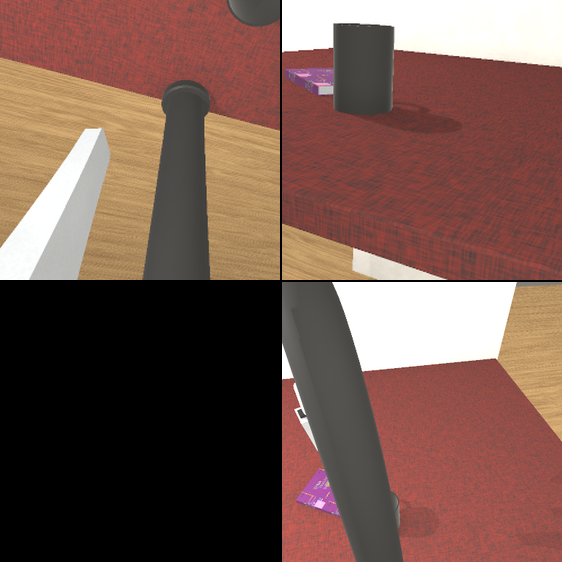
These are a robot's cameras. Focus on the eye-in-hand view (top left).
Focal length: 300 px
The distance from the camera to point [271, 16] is 32.6 centimetres.
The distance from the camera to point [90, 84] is 169.6 centimetres.
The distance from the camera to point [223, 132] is 180.2 centimetres.
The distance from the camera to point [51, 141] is 206.3 centimetres.
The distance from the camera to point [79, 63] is 54.0 centimetres.
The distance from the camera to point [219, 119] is 173.2 centimetres.
